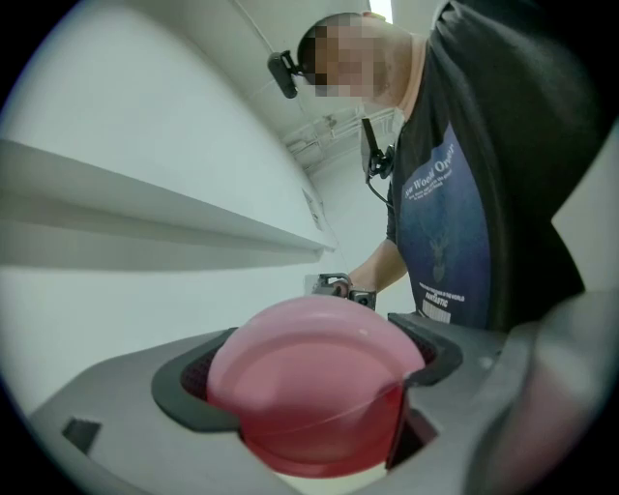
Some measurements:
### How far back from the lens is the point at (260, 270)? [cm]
79.9 cm

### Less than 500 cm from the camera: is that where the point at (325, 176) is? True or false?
true

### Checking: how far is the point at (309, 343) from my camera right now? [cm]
6.2 cm

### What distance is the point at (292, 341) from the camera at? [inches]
2.4 in

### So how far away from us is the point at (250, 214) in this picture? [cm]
64.3 cm

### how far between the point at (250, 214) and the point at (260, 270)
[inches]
12.8 in

